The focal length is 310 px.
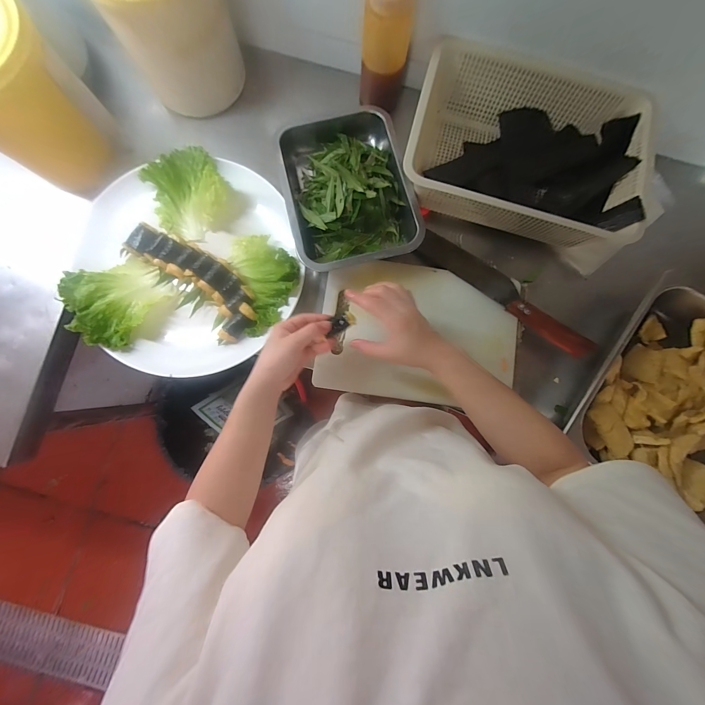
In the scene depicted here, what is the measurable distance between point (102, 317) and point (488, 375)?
0.539 meters

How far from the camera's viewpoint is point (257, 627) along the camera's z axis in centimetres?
17.2

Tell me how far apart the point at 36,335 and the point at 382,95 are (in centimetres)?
71.7

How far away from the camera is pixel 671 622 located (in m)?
0.156

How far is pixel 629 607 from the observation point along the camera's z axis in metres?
0.162

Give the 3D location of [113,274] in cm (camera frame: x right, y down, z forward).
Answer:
(-36.1, -11.7, 46.4)

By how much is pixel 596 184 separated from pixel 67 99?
772mm

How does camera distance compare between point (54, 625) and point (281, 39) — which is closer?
point (281, 39)

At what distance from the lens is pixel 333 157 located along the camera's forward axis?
1.620 ft

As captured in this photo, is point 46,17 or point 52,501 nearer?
point 46,17

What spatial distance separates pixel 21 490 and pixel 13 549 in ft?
0.737

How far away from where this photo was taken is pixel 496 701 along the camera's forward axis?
0.135 metres

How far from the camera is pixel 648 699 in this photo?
0.446 feet

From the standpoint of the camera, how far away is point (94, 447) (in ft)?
4.317

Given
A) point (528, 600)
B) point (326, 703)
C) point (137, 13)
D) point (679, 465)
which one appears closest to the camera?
point (326, 703)

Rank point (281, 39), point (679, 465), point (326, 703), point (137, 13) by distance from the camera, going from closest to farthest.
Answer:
point (326, 703) → point (137, 13) → point (679, 465) → point (281, 39)

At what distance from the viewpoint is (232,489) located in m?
0.342

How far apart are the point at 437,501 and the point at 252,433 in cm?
22.4

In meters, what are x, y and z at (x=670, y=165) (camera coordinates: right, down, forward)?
(0.534, -0.314, 0.514)

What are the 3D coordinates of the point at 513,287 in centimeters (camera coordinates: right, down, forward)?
(25.7, -10.4, 48.9)

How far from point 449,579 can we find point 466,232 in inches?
19.70

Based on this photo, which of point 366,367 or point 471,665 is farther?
point 366,367

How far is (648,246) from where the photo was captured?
1.743 feet
